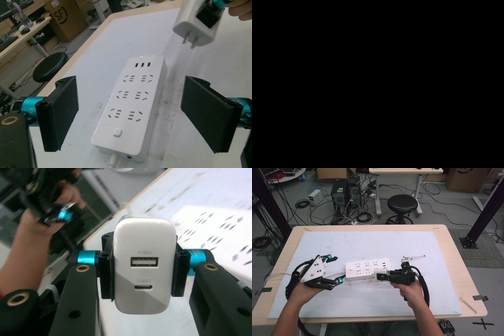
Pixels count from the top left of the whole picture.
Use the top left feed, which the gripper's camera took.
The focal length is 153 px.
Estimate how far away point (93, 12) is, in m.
2.92
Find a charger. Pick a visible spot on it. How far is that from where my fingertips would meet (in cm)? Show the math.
Where the fingertips would meet: pixel (129, 94), depth ≈ 11.4 cm
Charger: pixel (196, 21), depth ≈ 17.1 cm
Forward = object depth - fingertip depth = 17.1 - 11.4 = 5.7 cm
Right of the fingertips ≈ 8.1 cm
Down from the fingertips ≈ -7.8 cm
Distance = sqrt(forward^2 + right^2 + down^2) = sqrt(5.7^2 + 8.1^2 + (-7.8)^2) = 12.6 cm
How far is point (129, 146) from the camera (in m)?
0.22
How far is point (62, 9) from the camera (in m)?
2.38
